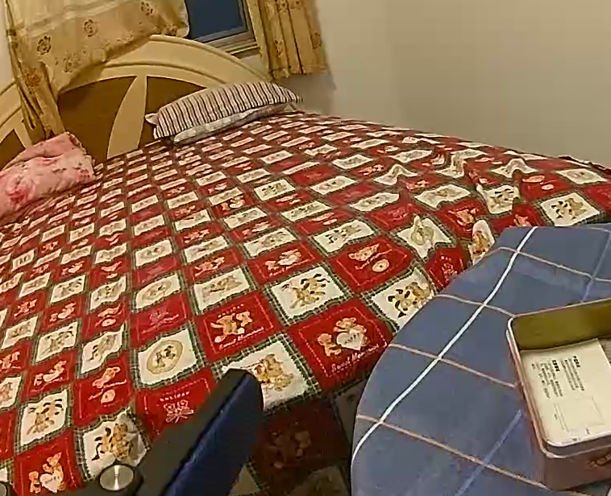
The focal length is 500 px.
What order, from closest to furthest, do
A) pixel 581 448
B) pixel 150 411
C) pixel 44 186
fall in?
pixel 581 448 < pixel 150 411 < pixel 44 186

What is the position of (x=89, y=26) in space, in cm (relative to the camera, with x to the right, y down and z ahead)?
(-101.9, -93.8, 190.3)

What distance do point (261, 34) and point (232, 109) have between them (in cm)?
53.3

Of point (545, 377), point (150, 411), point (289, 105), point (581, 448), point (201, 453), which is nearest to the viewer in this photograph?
point (201, 453)

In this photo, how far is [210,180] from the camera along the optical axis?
4.236 feet

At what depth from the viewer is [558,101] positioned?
1.67 metres

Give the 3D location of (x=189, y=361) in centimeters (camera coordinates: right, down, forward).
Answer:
(-13.4, 12.5, 54.0)

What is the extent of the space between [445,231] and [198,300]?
0.34 metres

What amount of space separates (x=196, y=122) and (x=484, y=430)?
1819 millimetres

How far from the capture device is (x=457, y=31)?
6.701 feet

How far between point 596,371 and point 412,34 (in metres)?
2.34

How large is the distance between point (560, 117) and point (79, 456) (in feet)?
6.20

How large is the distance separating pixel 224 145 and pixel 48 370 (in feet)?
4.08

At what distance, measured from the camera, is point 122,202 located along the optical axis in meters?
1.35

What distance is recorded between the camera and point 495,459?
313 millimetres

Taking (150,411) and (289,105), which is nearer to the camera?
(150,411)

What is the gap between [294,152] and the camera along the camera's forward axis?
133.3cm

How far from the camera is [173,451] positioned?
0.298ft

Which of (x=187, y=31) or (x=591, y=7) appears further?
(x=187, y=31)

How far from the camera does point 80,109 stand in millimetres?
2032

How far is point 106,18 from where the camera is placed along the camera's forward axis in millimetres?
1931

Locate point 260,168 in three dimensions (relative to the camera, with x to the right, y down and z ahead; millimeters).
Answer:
(-121, -203, 1284)

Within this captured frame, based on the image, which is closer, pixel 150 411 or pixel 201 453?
pixel 201 453
